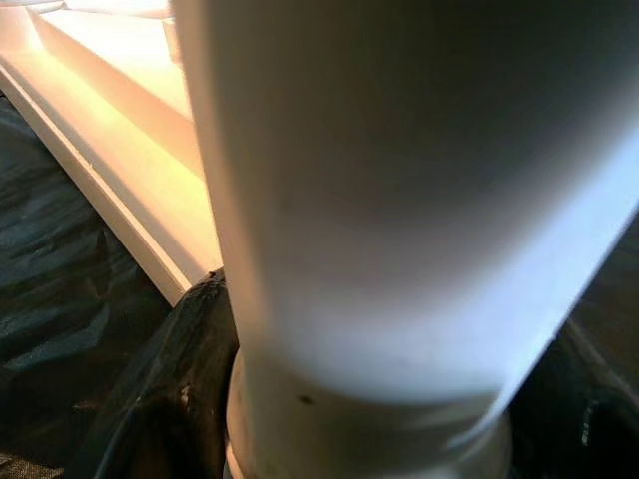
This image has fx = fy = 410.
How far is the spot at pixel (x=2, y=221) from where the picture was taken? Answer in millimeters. about 185 mm
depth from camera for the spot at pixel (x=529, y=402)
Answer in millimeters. about 63 mm
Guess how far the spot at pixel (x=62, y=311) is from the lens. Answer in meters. about 0.148 m
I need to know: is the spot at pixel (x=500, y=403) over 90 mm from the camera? nope
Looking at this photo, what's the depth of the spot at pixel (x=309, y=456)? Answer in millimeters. about 61 mm
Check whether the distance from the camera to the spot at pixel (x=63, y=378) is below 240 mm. yep
